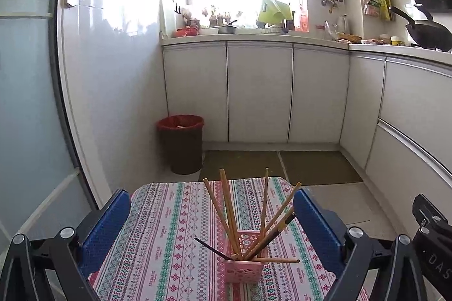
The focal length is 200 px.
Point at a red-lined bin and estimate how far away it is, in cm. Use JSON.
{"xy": [180, 144], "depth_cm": 107.9}
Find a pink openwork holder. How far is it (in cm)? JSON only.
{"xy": [243, 269], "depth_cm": 29.6}
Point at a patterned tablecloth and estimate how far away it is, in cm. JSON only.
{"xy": [164, 248], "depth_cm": 41.2}
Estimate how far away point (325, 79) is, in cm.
108.7
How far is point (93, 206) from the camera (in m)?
0.445
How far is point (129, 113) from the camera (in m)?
0.831
